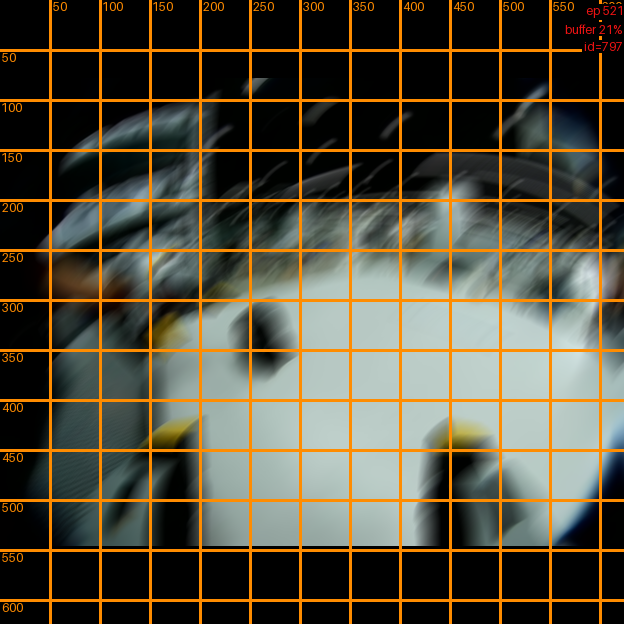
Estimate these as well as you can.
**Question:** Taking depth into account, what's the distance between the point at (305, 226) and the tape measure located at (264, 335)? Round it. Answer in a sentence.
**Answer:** In the real scene, the point at (305, 226) and the tape measure located at (264, 335) are separated by 569 cm, point to point.

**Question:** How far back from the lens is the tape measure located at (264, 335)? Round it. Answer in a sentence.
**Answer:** Judging by eye, the tape measure located at (264, 335) is 31 cm from the camera.

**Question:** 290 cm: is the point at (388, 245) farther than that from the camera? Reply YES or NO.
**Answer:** YES

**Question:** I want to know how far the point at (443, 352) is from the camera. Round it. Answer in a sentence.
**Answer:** The range from the camera to the point at (443, 352) is 33 cm.

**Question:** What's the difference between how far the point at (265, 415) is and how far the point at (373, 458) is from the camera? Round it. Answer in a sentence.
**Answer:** In this image, the point at (265, 415) is behind the point at (373, 458) by roughly 6 cm.

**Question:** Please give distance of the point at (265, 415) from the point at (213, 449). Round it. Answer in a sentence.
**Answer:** The point at (265, 415) and the point at (213, 449) sit about 8 cm from each other.

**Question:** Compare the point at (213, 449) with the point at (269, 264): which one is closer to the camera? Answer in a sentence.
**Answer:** Of the point at (213, 449) and the point at (269, 264), the one in front from the camera's view is the point at (213, 449).

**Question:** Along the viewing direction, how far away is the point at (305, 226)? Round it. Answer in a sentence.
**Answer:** Judging by eye, the point at (305, 226) is 526 cm from the camera.

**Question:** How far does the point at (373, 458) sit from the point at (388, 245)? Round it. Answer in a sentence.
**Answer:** The segment joining the point at (388, 245) and the point at (373, 458) has a length of 595 cm.

